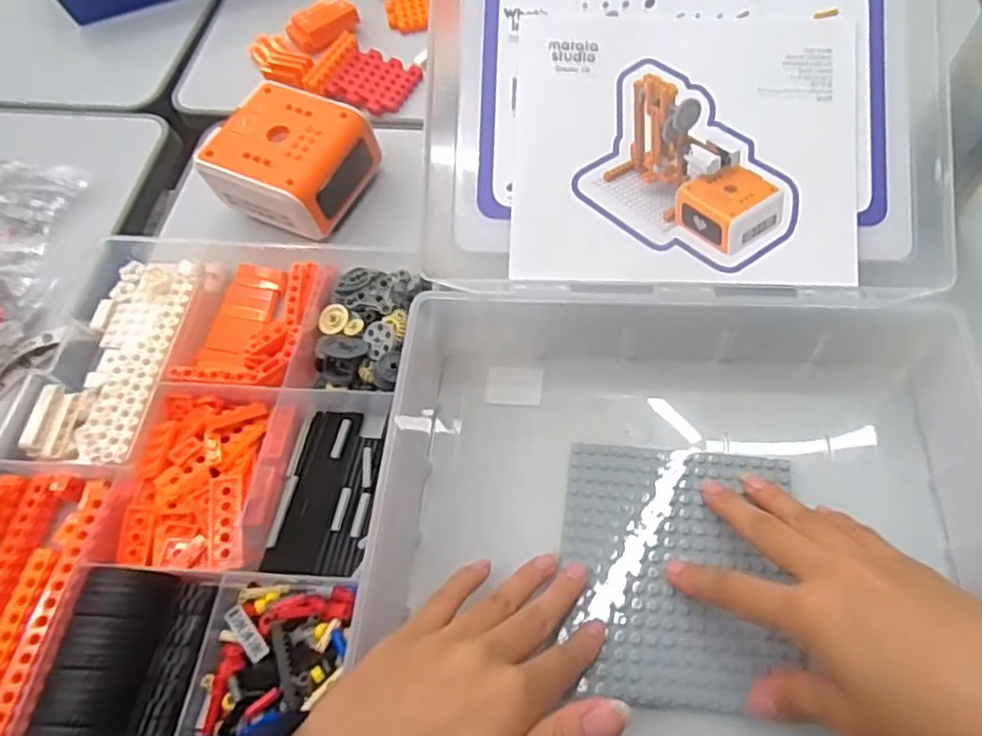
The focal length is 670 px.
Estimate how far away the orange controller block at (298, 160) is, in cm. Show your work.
Endpoints: (231, 113), (354, 205)
True size ≈ 10.9 cm
Size in the image = √((354 - 231)² + (205 - 113)²) = 154 px
Distance = focal length × true size / size in the image = 670 × 10.9 / 154 = 47.4 cm
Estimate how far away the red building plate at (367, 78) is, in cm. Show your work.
Endpoints: (336, 67), (408, 99)
True size ≈ 6.5 cm
Size in the image = √((408 - 336)² + (99 - 67)²) = 79 px
Distance = focal length × true size / size in the image = 670 × 6.5 / 79 = 55.1 cm
